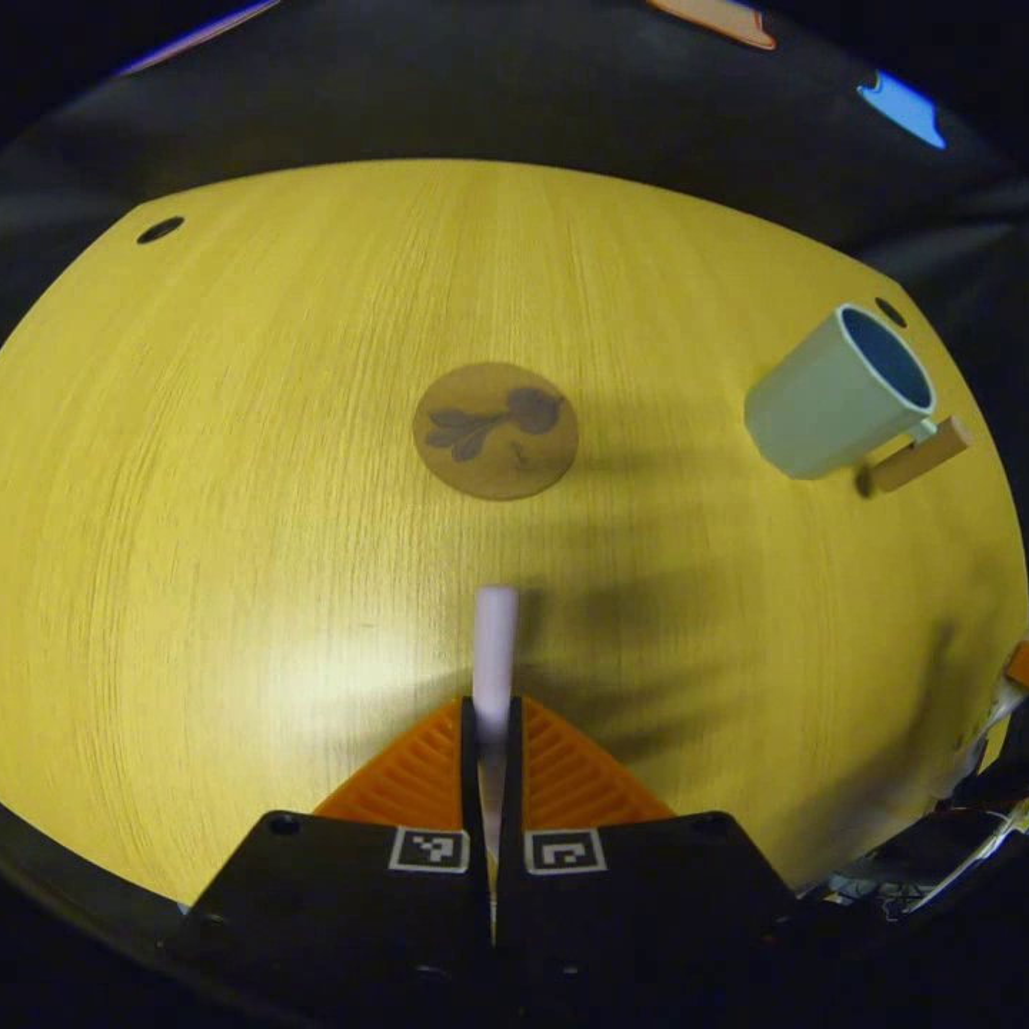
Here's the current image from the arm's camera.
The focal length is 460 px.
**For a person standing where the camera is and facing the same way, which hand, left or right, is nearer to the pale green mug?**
right

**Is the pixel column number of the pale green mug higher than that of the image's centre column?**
yes

